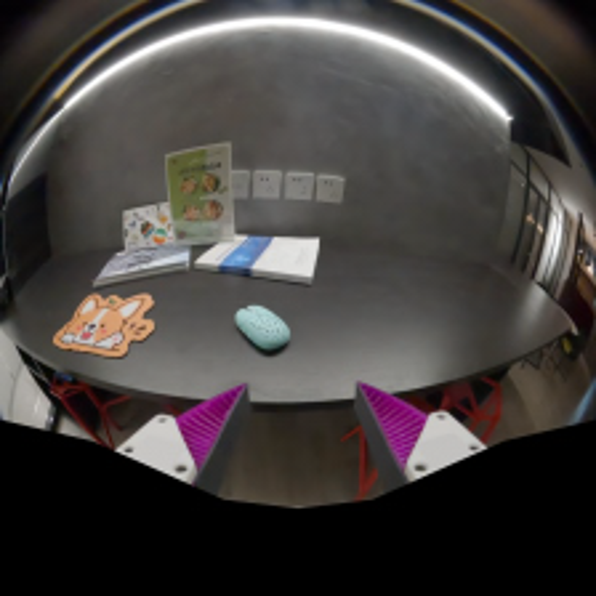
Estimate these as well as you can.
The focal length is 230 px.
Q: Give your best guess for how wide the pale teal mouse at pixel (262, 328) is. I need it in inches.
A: roughly 2.3 in
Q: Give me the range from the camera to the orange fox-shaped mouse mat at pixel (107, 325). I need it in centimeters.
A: roughly 33.2 cm
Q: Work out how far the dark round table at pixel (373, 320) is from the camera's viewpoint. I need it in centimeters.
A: roughly 42.4 cm
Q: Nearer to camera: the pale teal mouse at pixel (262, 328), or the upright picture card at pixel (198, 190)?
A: the pale teal mouse
